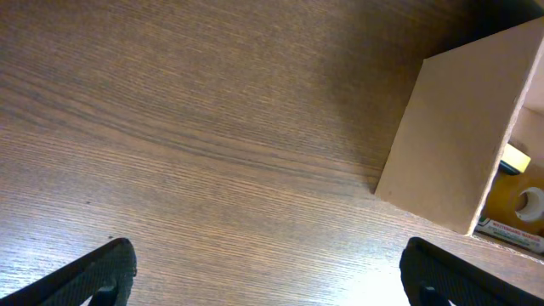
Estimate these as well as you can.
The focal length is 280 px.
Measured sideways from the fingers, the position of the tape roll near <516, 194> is 24.3 cm right.
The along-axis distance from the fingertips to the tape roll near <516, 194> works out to 15.6 cm.
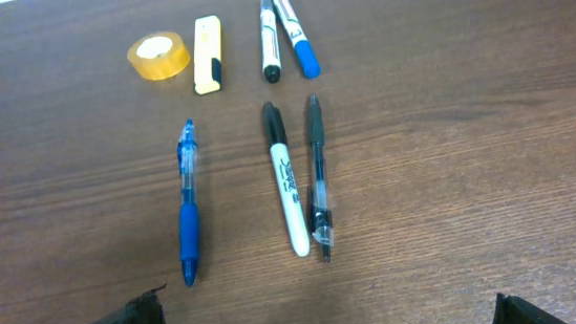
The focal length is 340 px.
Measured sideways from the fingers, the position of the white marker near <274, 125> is 4.6 cm left.
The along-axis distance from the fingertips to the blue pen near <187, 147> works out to 18.0 cm.
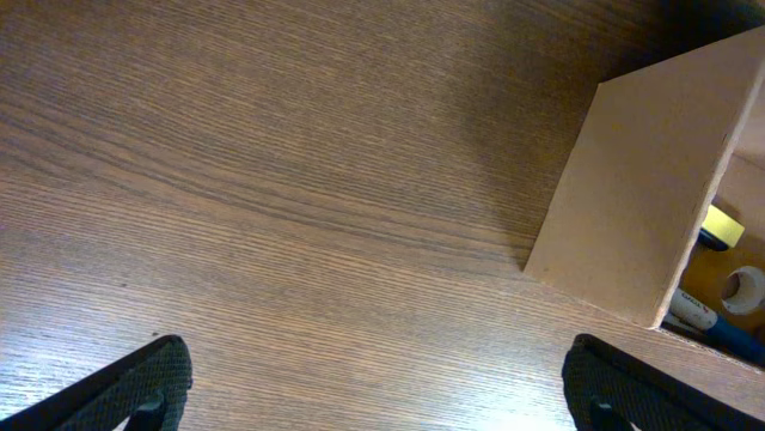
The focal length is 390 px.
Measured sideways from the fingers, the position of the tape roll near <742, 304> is 25.1 cm right.
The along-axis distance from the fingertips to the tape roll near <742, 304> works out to 14.4 cm.
